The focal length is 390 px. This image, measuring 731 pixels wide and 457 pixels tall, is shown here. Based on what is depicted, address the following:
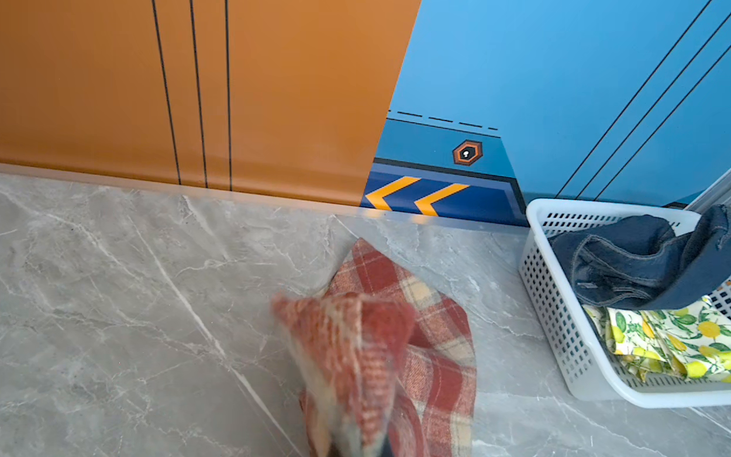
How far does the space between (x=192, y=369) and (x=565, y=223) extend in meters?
0.53

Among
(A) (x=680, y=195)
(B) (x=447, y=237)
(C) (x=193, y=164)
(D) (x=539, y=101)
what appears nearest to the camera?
(D) (x=539, y=101)

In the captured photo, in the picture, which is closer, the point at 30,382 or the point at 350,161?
the point at 30,382

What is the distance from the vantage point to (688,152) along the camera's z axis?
2.005 ft

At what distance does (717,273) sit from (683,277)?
2.40 inches

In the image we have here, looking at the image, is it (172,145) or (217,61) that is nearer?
(217,61)

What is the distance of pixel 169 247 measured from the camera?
1.619 ft

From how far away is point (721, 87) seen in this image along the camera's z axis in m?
0.53

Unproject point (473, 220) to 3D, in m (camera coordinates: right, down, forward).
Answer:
(0.185, -0.014, 0.680)

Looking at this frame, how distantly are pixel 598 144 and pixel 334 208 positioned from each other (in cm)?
40.5

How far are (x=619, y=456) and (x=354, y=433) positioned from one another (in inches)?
21.16

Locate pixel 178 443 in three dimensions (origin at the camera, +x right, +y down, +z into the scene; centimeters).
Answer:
(-17.7, 19.0, 37.2)

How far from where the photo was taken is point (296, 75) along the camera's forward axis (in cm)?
47.4

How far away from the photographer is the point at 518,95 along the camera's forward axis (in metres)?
0.52

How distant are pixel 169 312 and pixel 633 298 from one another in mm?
567

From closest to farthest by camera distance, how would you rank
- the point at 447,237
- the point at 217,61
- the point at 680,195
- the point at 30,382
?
1. the point at 30,382
2. the point at 217,61
3. the point at 447,237
4. the point at 680,195

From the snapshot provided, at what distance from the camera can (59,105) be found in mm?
480

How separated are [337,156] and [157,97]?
0.24 meters

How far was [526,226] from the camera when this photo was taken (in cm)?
71.1

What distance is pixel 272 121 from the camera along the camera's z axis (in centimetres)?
51.8

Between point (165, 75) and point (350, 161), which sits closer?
point (165, 75)

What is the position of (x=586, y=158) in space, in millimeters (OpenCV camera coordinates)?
(339, -100, 605)

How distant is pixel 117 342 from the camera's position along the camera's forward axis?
1.352ft
